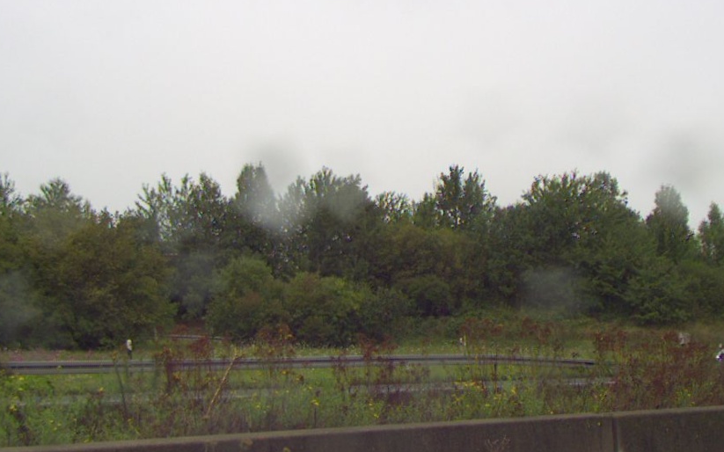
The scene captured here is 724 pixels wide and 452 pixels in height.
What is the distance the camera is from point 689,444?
575 centimetres

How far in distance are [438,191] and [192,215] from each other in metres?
20.7

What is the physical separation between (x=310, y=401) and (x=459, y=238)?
6173 cm

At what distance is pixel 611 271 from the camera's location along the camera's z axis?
63.6m

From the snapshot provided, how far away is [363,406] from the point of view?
548 centimetres

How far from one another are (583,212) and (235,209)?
2643 cm

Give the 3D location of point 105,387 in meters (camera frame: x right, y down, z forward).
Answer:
(-1.57, 0.95, 5.14)

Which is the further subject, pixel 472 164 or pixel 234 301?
pixel 472 164

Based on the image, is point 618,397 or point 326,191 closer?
point 618,397

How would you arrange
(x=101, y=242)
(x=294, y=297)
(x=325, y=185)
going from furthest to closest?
(x=325, y=185) → (x=294, y=297) → (x=101, y=242)

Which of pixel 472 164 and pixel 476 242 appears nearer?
pixel 476 242

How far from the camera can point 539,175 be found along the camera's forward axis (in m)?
67.6

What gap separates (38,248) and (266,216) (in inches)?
1302

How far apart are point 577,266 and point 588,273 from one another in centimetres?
180

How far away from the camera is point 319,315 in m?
40.3

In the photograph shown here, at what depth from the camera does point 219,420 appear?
4597 mm

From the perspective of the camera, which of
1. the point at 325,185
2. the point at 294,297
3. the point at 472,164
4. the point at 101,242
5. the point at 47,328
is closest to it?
the point at 47,328

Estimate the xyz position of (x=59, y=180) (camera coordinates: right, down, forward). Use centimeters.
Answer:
(-2530, -366, 7131)

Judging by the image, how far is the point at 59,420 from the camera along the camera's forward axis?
4277 mm

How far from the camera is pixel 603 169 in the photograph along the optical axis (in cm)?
6966

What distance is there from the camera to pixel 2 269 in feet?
108

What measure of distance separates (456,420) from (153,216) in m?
64.5

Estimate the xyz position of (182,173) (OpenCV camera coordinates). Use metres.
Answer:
(-13.89, -3.84, 66.47)
